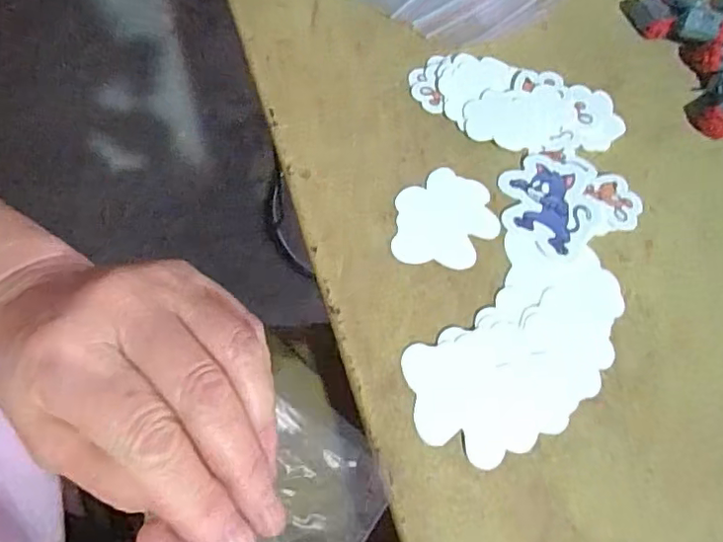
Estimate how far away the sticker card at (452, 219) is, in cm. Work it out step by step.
Opposite edges: (395, 222), (500, 222)
Physical size ≈ 5.7 cm
Apparent size = 500 − 395 = 105 px
Focal length ≈ 560 px
Distance from the camera = focal length × physical size ÷ apparent size = 560 × 5.7 ÷ 105 = 30.4 cm
